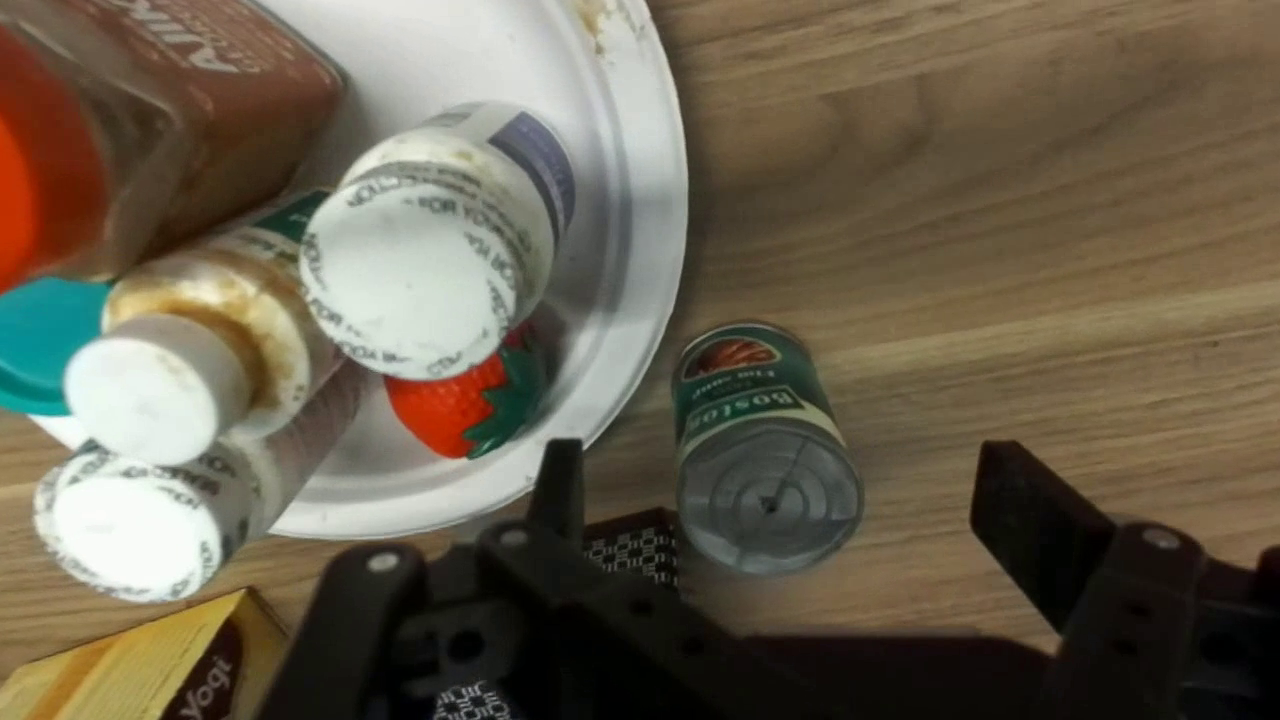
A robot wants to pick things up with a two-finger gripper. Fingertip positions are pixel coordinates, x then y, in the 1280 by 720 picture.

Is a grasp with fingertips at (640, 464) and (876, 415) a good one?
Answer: Yes

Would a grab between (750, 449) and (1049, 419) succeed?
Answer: No

